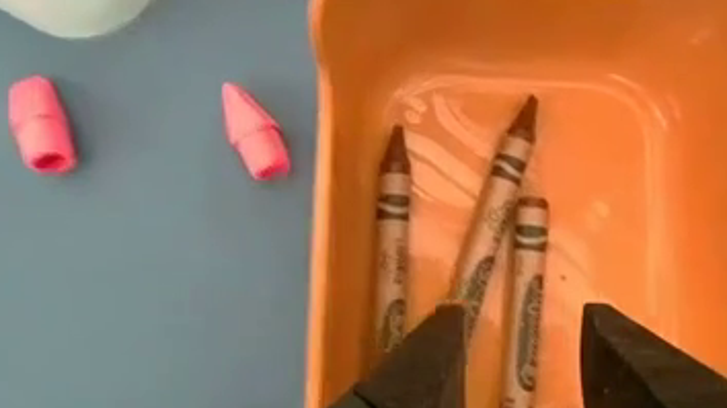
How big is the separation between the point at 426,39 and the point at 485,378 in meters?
0.085

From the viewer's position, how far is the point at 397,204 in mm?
167

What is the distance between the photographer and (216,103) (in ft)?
0.594

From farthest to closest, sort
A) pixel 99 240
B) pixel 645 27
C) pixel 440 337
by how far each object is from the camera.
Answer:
pixel 99 240 > pixel 645 27 > pixel 440 337

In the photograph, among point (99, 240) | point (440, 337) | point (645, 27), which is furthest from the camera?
point (99, 240)

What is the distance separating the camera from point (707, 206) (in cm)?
15.6

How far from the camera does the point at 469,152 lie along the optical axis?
174mm

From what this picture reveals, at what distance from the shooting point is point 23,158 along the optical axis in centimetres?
18.0

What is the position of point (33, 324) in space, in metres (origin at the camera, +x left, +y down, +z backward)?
(0.078, 0.029, -0.174)

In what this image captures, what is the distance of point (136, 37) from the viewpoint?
184 mm

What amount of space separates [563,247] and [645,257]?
22 mm

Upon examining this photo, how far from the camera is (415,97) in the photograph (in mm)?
175

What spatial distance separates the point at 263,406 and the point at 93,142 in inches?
3.10

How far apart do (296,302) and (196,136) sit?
0.163ft

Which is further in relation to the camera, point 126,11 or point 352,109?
point 126,11

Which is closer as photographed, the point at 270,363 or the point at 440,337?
the point at 440,337

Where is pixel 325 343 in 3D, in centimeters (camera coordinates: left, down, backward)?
(0.7, 2.8, -13.7)

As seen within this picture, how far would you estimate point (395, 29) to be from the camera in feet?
0.509

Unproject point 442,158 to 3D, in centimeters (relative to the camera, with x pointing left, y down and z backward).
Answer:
(-2.1, -1.2, -17.4)

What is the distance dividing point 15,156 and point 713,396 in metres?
0.170

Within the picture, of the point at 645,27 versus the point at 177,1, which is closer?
the point at 645,27

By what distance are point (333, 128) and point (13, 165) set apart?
88mm

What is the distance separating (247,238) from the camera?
176mm
